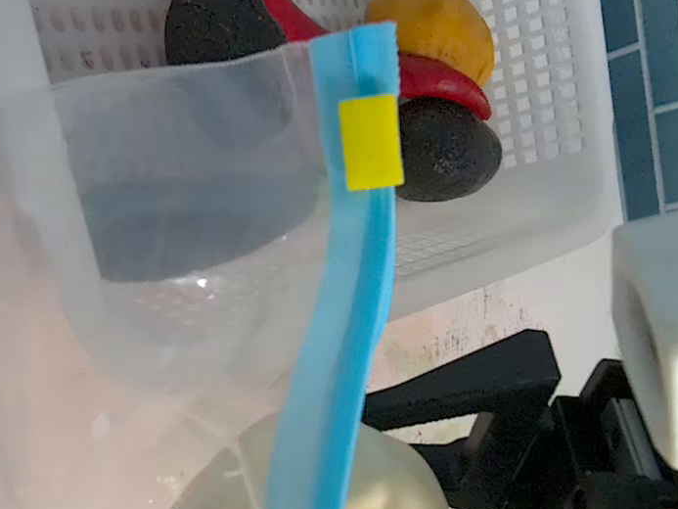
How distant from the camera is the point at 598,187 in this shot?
1.318ft

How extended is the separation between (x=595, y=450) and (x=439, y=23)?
255 mm

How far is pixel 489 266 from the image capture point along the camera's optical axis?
33.4 cm

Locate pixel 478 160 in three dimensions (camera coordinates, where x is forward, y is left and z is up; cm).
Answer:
(38.2, -7.8, 4.7)

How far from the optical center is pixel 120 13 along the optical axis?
1.062 feet

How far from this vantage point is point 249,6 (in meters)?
0.29

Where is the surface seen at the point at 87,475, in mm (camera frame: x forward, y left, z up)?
(290, 116, -95)

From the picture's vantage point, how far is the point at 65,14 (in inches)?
12.01

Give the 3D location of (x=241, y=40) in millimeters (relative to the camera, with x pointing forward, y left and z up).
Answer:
(287, 42, 82)

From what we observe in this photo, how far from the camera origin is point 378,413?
0.545 ft

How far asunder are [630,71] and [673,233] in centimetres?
67.3

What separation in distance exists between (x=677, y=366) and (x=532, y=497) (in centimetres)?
9.3

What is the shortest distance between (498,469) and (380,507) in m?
0.05

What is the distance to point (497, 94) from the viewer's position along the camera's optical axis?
43.2 cm

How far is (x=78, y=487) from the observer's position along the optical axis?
28.7 cm

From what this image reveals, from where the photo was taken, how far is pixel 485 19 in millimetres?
431
